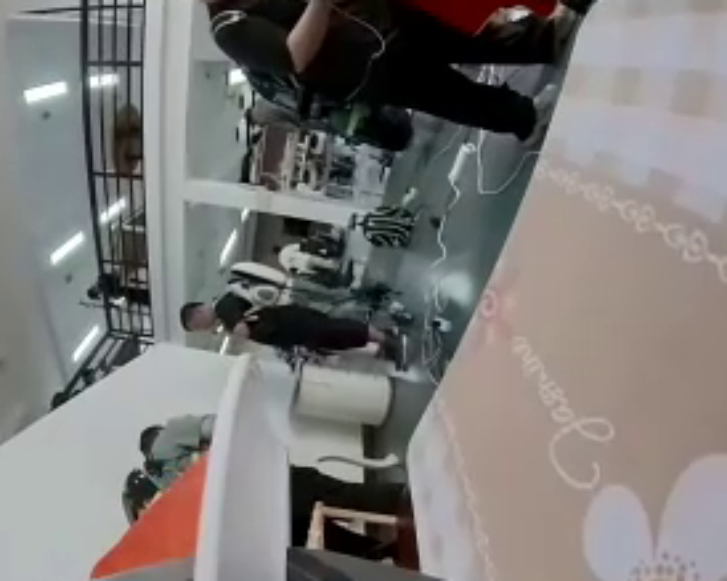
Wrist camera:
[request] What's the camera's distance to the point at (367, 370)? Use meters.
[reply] 3.05
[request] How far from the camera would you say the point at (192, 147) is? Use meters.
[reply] 4.38
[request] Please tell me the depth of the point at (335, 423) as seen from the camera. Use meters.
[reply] 2.98
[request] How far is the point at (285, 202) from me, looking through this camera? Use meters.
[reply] 4.54
